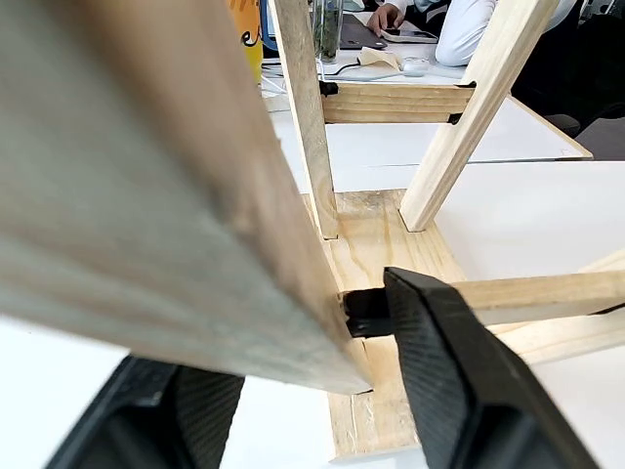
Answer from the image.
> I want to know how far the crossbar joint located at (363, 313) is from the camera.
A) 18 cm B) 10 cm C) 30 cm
B
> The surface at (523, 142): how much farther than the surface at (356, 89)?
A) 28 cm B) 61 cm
A
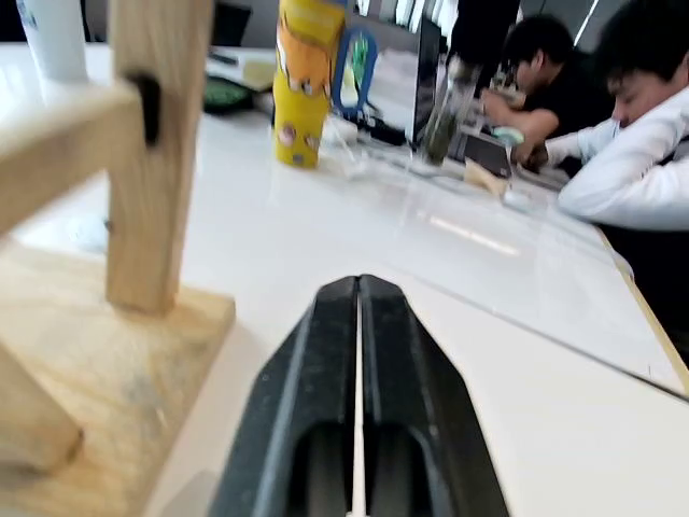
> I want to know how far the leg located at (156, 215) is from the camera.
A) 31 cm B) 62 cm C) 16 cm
C
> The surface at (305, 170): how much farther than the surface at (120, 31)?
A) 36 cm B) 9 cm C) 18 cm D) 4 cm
A
